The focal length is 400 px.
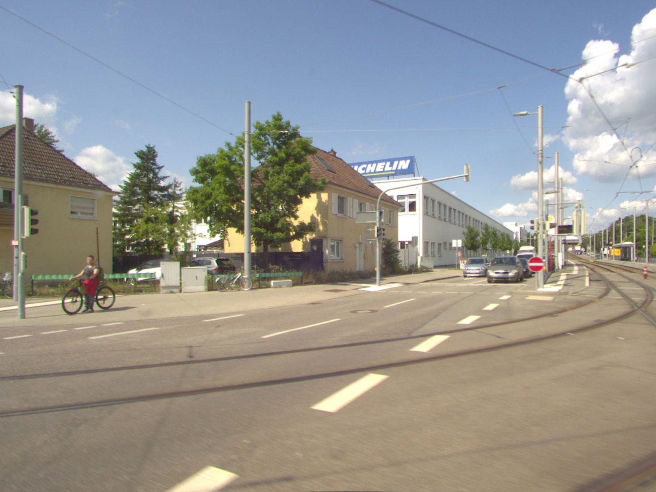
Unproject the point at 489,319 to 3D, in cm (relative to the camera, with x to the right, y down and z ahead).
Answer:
(392, 172, 955)

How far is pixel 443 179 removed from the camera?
67.9 feet

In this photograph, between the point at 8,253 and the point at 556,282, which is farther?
the point at 8,253

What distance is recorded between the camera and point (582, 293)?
16.0 metres

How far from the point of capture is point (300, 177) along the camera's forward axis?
70.5ft

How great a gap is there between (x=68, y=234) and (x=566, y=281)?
3114 centimetres

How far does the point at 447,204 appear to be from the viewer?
55.7 meters

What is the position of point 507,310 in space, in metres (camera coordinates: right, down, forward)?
(5.09, 1.77, 11.13)

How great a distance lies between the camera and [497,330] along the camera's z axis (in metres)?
8.08

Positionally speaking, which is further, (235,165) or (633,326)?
(235,165)

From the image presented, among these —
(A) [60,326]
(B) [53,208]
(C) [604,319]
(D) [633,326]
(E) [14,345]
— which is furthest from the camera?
(B) [53,208]

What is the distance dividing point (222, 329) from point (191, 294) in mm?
9745

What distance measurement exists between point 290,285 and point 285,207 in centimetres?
506

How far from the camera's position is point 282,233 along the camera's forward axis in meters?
22.7

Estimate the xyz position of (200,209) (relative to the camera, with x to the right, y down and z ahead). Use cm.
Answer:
(-621, -172, 2003)

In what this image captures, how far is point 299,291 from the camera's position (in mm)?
18985

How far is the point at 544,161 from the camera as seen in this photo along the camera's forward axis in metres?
20.2

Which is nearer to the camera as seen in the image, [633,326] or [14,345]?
[14,345]

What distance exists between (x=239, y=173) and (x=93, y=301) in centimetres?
1398

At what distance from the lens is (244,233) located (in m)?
23.8

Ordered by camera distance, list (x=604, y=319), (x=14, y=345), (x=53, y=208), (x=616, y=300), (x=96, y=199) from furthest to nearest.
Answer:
(x=96, y=199), (x=53, y=208), (x=616, y=300), (x=604, y=319), (x=14, y=345)

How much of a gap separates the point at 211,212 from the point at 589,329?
59.0 feet

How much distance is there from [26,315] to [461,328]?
12.3m
